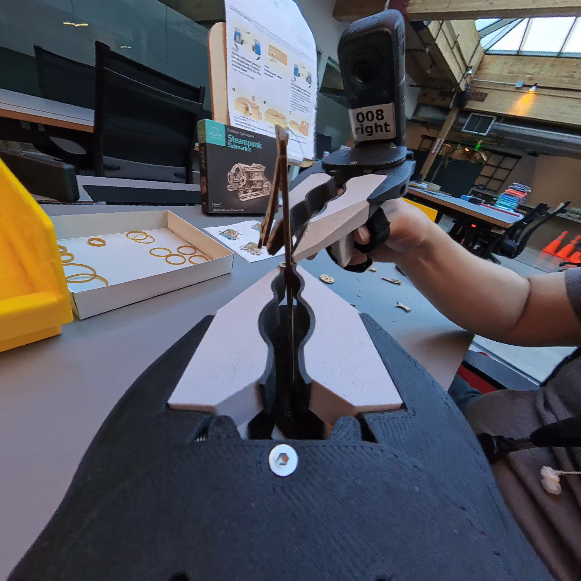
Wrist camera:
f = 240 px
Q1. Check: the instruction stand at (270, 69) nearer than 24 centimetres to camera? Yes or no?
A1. No.

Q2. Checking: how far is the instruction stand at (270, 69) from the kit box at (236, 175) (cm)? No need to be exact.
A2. 29 centimetres.

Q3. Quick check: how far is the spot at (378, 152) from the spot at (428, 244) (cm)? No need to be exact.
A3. 12 centimetres.

